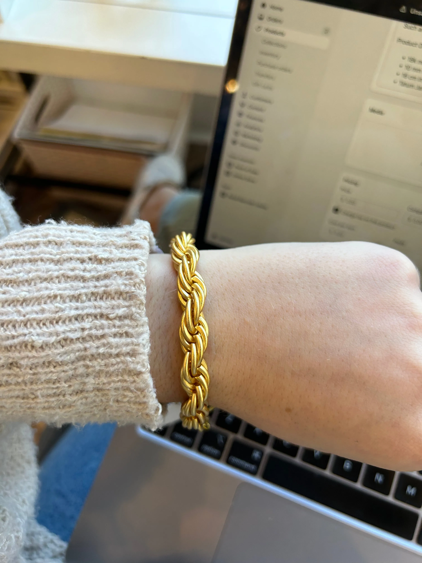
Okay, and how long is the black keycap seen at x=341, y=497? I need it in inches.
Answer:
About 3.0 inches.
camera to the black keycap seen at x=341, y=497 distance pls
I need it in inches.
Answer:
About 9.1 inches.
